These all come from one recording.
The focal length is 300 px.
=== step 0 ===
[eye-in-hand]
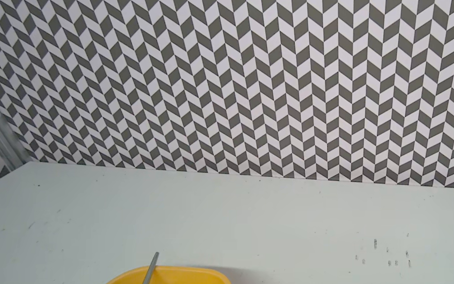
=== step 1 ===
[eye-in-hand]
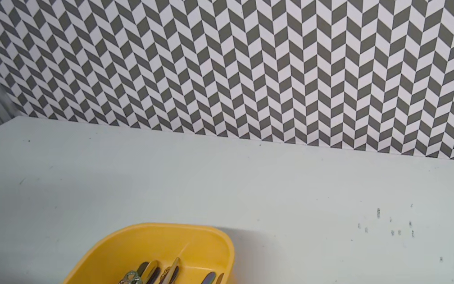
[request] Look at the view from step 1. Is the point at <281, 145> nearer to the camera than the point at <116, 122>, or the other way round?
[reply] The point at <281, 145> is in front.
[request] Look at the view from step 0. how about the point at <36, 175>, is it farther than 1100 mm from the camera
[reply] no
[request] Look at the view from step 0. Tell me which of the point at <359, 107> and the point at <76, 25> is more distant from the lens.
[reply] Farther: the point at <76, 25>
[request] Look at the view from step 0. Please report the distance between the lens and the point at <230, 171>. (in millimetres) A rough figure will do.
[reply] Roughly 697 mm from the viewpoint.
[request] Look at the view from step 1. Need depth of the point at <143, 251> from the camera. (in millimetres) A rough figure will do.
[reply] About 427 mm from the camera.
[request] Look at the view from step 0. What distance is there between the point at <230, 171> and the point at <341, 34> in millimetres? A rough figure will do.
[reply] About 358 mm.
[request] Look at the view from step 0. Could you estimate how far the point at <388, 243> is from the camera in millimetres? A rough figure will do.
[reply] The camera is 432 mm from the point at <388, 243>.
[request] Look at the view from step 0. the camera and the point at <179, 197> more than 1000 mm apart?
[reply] no
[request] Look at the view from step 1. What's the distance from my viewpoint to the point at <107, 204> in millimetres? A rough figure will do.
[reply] 555 mm or so.
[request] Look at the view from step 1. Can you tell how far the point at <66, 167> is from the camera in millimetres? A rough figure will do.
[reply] 655 mm.
